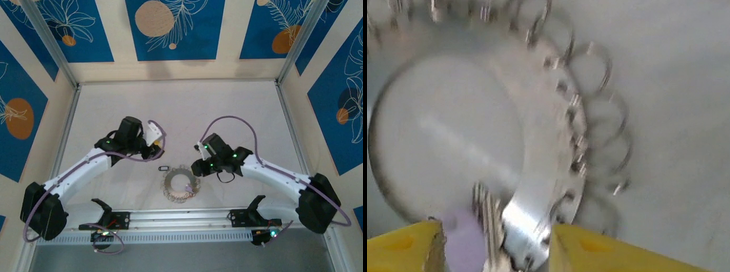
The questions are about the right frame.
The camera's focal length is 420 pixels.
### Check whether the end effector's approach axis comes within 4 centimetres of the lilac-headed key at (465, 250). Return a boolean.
False

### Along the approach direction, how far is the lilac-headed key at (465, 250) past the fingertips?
Around 6.6 centimetres

